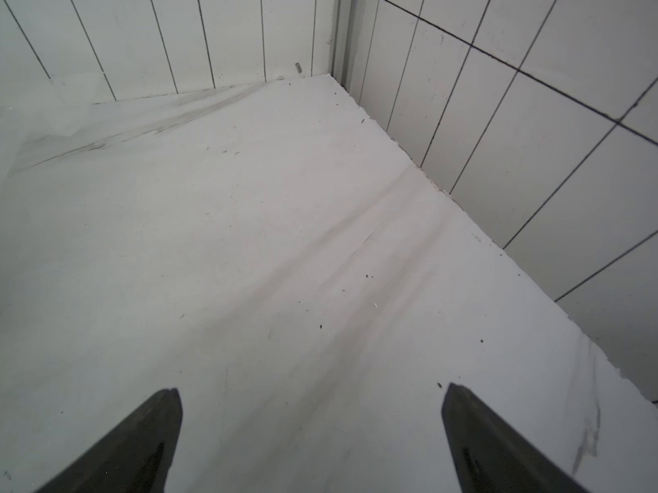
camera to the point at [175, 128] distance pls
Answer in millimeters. 313 mm.
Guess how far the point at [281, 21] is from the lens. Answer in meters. 0.358 m.
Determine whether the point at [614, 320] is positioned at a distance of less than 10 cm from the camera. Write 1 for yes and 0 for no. 0
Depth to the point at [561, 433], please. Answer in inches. 6.5 in.
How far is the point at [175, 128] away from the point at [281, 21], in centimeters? 19.3 cm.
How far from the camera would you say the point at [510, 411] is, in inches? 6.6 in.
